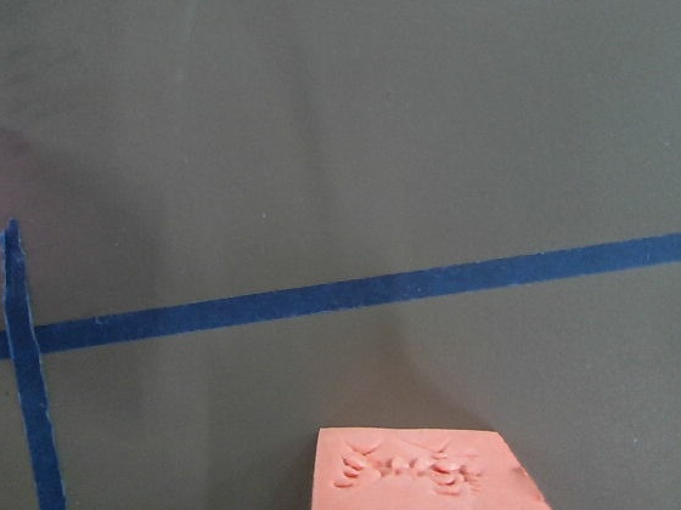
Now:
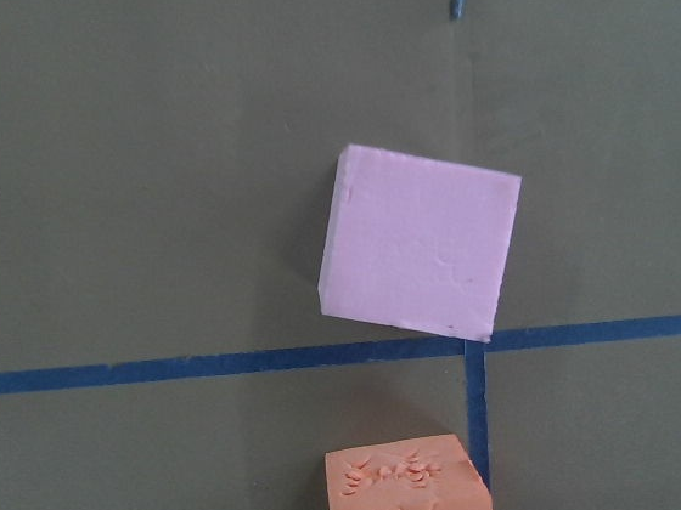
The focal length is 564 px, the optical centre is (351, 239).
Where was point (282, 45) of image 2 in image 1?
out of view
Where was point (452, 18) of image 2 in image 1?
out of view
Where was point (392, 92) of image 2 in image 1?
out of view
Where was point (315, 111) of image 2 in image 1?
out of view
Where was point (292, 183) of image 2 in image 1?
out of view
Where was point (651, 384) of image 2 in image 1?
[287, 385]
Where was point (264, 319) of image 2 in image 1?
out of view
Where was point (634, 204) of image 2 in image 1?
[231, 134]
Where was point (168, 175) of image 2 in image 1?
out of view
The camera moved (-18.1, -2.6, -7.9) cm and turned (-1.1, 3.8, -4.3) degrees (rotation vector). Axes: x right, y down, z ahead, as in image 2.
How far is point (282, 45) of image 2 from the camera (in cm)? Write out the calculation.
In image 1: out of view, so can't triangulate
Estimated depth ~ 24.5 cm
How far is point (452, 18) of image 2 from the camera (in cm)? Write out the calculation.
In image 1: out of view, so can't triangulate
Estimated depth ~ 24.9 cm
